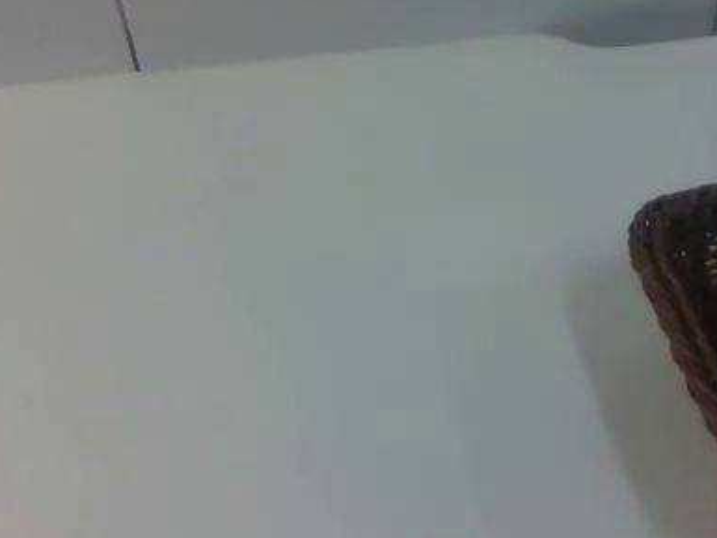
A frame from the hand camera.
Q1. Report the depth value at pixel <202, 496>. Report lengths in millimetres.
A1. It's 523 mm away.

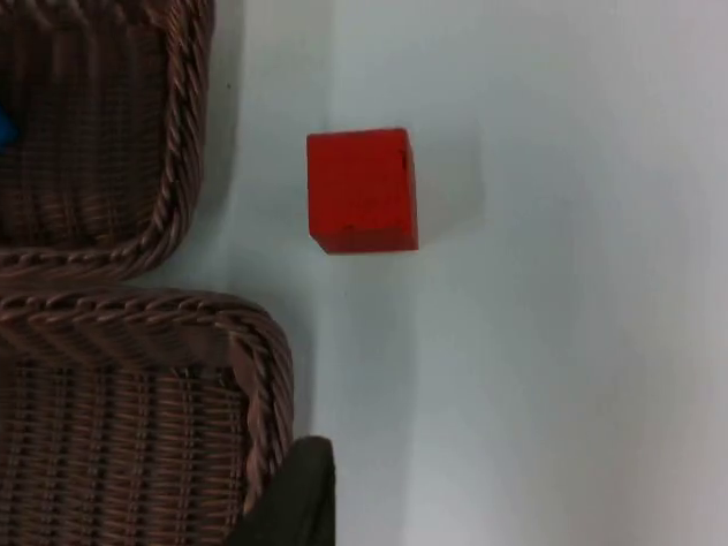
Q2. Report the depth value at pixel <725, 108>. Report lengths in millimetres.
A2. It's 361 mm away.

